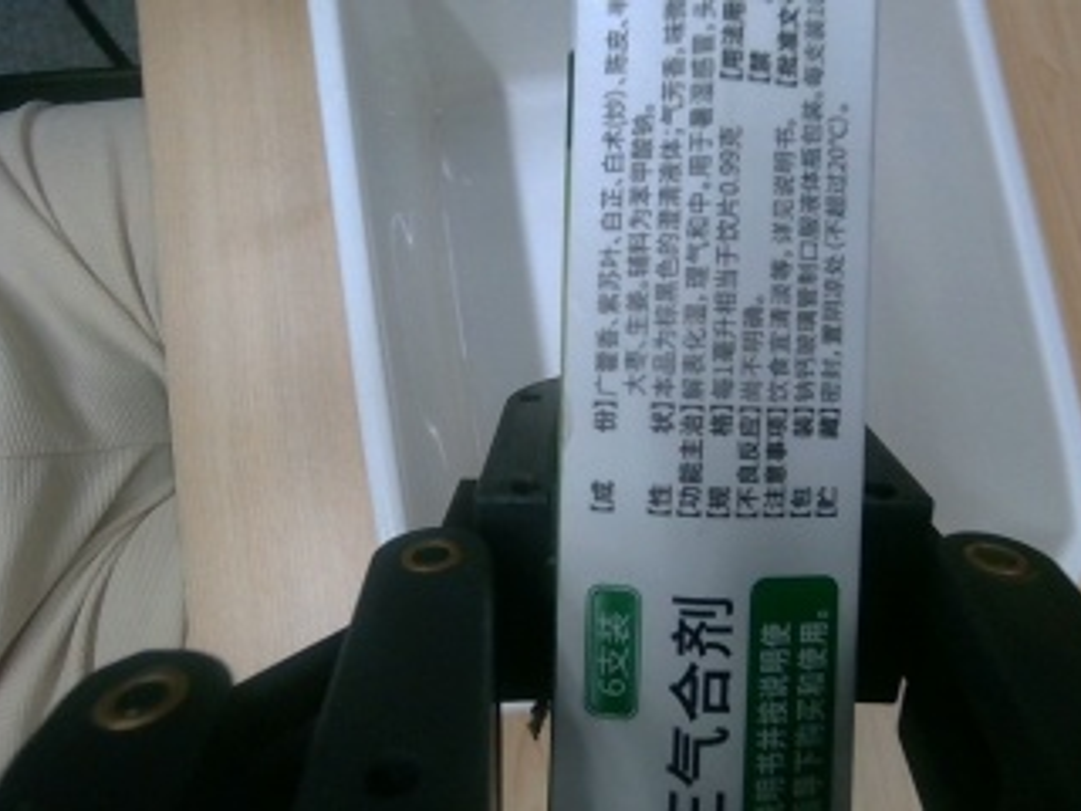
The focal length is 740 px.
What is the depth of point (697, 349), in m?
0.07
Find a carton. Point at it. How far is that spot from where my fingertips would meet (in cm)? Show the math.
Where the fingertips would meet: pixel (654, 447), depth ≈ 11.2 cm
Carton: pixel (717, 339), depth ≈ 7.1 cm
Ahead = object depth − fingertip depth = 7.1 − 11.2 = -4.1 cm
Right of the fingertips ≈ 0.3 cm
Down from the fingertips ≈ -1.3 cm
Straight-line distance = √(ahead² + right² + down²) = √((-4.1)² + 0.3² + (-1.3)²) = 4.3 cm
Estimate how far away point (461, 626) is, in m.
0.06
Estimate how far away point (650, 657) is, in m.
0.07
